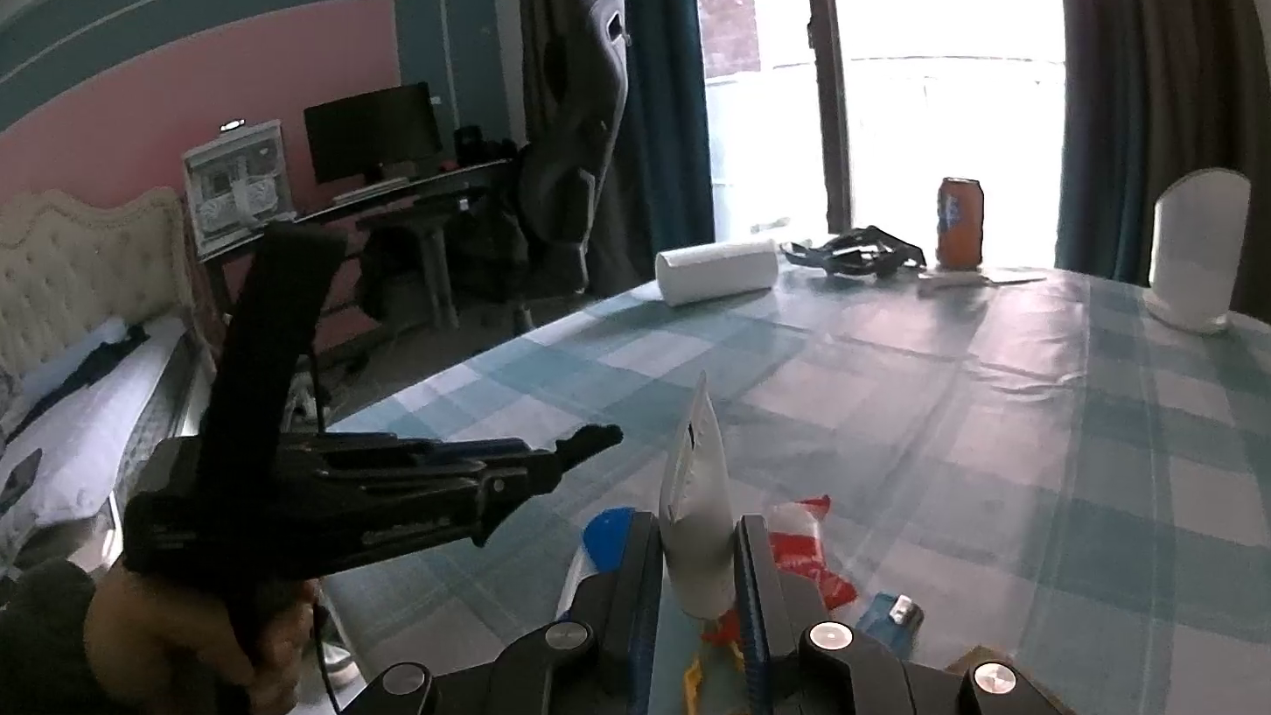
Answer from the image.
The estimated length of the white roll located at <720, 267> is 5.0 inches.
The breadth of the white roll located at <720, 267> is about 2.2 inches.
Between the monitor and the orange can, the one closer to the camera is the orange can.
